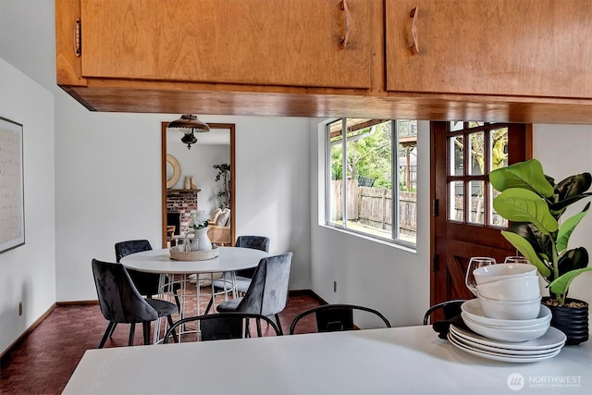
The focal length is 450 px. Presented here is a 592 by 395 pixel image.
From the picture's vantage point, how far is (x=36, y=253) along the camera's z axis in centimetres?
441

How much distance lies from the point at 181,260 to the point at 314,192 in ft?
7.38

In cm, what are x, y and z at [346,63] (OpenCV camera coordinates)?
(12, -32, 107)

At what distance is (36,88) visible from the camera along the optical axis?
4.34 meters

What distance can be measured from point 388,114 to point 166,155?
15.1 ft

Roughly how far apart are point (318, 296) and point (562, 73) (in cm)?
443

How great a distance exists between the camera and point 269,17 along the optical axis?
103 centimetres

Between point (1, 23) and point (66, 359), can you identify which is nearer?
point (1, 23)

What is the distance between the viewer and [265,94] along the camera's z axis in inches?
41.6

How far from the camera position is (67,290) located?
5082 millimetres

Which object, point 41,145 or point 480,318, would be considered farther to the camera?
point 41,145

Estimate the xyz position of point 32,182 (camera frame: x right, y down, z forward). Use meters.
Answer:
(-2.52, -0.14, 4.29)

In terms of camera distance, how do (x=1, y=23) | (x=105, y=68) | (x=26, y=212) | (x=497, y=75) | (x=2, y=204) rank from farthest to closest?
(x=26, y=212) > (x=2, y=204) > (x=1, y=23) > (x=497, y=75) > (x=105, y=68)

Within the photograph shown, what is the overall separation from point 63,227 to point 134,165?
1.05m

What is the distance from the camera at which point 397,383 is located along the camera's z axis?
1131 mm

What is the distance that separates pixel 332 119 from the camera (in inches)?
198

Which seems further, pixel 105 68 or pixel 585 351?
pixel 585 351

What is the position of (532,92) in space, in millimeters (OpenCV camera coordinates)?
(621, -275, 1179)

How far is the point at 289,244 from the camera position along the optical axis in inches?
222

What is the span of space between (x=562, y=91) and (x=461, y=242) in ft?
5.06

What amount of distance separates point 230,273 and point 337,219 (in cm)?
159

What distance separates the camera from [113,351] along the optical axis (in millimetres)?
1354

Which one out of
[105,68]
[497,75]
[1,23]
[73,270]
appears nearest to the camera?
[105,68]
